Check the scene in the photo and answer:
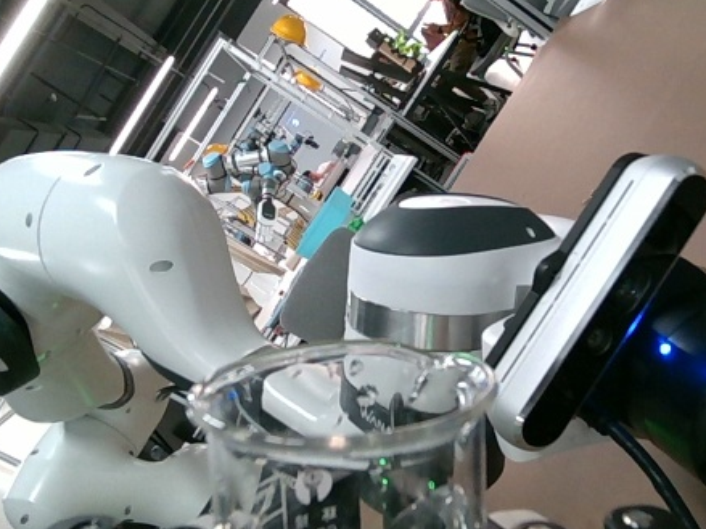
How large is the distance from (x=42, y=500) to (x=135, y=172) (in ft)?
1.51

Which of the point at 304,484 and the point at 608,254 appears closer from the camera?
the point at 304,484

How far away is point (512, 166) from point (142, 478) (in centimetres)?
77.1

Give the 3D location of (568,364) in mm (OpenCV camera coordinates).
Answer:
(61, 28, 171)

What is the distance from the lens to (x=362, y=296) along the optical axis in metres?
0.28

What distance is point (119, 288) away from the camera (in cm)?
40.8

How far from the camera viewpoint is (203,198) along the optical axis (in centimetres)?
44.3

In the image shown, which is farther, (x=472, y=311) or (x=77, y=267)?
(x=77, y=267)

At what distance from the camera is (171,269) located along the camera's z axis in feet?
1.34

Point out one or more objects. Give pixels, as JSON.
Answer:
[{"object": "glass cup", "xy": [351, 486]}]

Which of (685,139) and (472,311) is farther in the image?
(685,139)

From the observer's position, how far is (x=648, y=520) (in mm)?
101

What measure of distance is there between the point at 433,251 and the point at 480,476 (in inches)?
6.02

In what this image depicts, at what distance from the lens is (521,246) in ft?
0.82

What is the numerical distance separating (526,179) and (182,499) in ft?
2.23

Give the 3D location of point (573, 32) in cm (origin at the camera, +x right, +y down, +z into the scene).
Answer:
(45.0, -47.4, 121.8)

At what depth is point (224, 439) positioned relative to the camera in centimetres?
10.3

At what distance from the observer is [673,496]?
0.21 m
